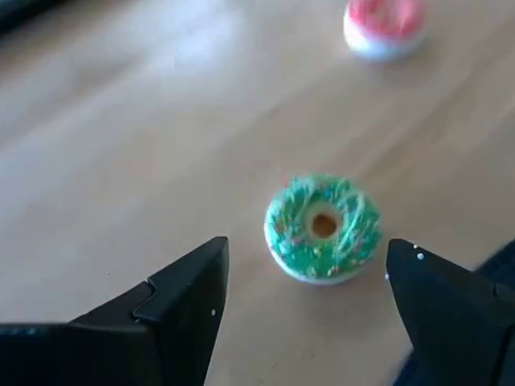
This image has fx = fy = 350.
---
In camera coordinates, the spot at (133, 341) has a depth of 5.0 cm.
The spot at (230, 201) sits 17.7 cm from the camera.
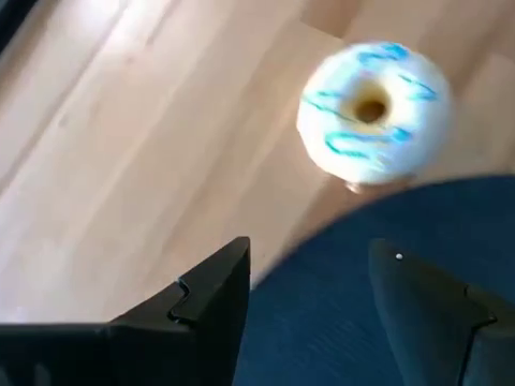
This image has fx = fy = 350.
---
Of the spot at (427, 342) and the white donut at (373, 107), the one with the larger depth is the white donut at (373, 107).
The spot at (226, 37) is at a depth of 26.4 cm.
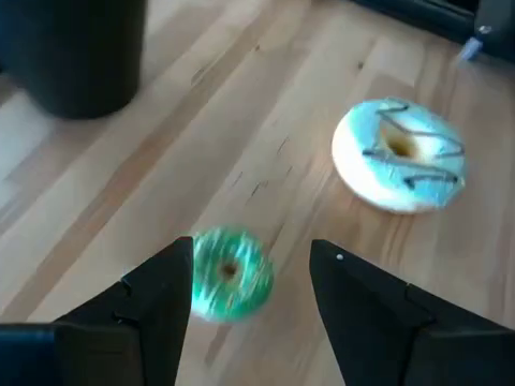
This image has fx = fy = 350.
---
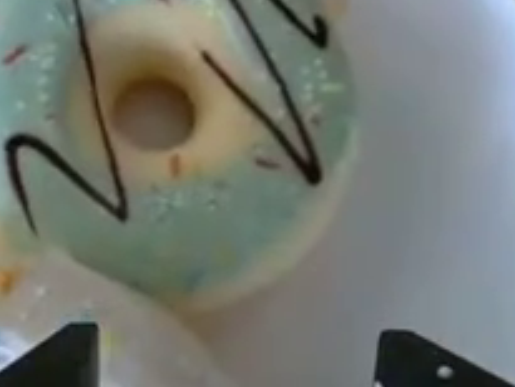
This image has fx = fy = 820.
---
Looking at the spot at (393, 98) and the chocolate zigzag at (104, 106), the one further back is the spot at (393, 98).
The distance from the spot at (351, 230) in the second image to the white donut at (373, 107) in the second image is 7.4 cm.
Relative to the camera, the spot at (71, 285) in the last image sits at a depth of 14.1 cm.
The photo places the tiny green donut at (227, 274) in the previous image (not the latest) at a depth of 17.6 cm.
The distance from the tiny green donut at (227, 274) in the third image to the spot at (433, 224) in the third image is 14.5 cm.
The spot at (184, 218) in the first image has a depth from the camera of 17.7 cm.
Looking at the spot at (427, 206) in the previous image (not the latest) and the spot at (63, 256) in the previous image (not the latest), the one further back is the spot at (427, 206) in the previous image (not the latest).
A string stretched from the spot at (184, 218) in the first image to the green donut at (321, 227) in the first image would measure 7.0 cm.
